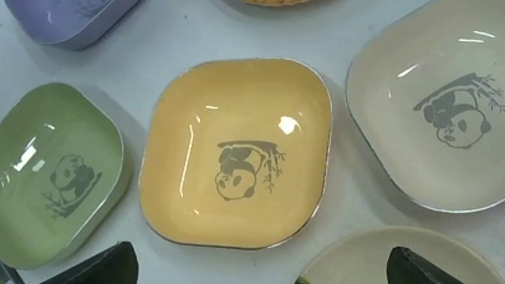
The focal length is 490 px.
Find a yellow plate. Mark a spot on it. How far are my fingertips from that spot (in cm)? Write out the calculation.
Where the fingertips would meet: pixel (260, 258), depth ≈ 14.9 cm
Yellow plate: pixel (235, 160), depth ≈ 38.2 cm
Forward = object depth - fingertip depth = 38.2 - 14.9 = 23.3 cm
Right of the fingertips ≈ -3.0 cm
Down from the fingertips ≈ -5.1 cm
Distance = sqrt(forward^2 + right^2 + down^2) = sqrt(23.3^2 + (-3.0)^2 + (-5.1)^2) = 24.0 cm
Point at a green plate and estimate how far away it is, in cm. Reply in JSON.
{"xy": [47, 175], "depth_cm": 43.6}
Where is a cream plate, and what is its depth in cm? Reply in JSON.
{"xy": [478, 96], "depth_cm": 33.9}
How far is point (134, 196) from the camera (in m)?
0.403
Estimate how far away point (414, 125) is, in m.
0.347
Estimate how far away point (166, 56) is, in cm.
43.4
